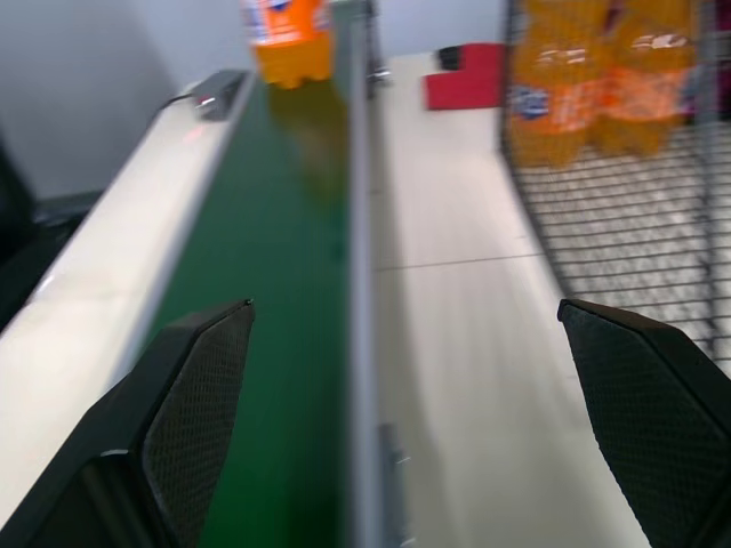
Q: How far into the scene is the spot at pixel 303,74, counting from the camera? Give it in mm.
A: 352 millimetres
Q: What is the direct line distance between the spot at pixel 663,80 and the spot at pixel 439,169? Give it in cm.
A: 16.2 centimetres
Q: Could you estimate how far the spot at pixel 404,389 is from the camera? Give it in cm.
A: 22.3 centimetres
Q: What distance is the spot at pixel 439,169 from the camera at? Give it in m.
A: 0.368 metres
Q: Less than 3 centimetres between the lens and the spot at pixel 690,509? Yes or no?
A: no
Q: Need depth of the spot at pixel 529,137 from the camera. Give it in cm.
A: 33.5 centimetres
